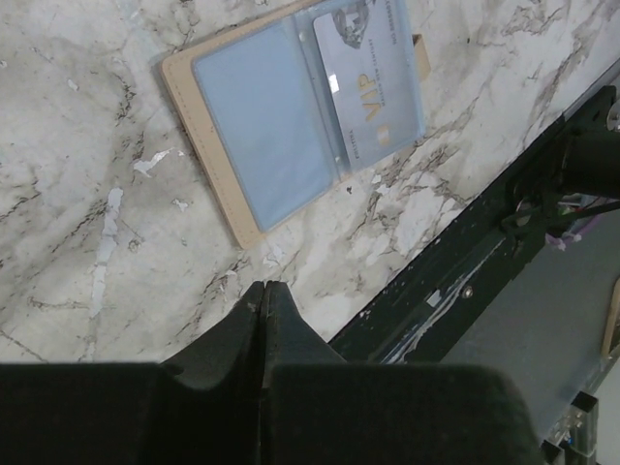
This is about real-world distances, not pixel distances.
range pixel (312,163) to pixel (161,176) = 0.09 m
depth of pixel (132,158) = 0.19 m
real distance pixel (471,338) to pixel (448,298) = 0.08 m
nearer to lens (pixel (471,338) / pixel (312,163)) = pixel (312,163)
